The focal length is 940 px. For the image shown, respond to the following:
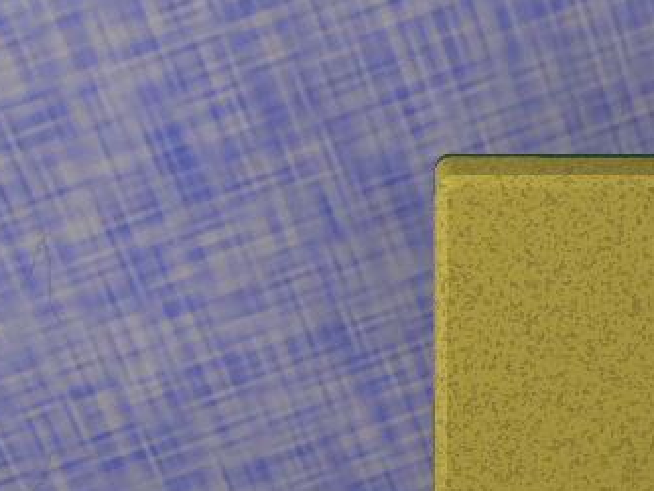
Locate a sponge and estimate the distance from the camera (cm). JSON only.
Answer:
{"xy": [613, 424], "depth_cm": 16.7}

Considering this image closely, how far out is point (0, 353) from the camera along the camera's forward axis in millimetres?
219

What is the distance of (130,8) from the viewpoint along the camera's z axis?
20.1 centimetres

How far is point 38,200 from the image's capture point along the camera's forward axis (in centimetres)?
21.1

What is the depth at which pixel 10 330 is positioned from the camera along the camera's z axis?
218 millimetres
